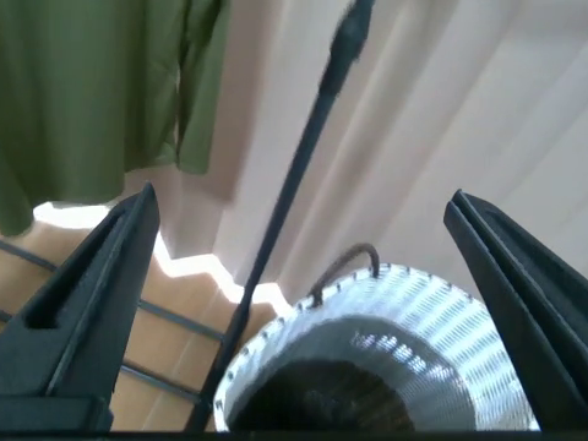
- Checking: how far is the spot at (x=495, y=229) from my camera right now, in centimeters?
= 16.6
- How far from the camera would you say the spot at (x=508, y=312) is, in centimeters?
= 13.9
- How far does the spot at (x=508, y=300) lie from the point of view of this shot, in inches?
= 5.5
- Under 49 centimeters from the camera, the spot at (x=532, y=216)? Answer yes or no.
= no
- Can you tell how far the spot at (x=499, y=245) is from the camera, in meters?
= 0.157
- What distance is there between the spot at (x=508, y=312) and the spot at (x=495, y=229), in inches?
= 1.6
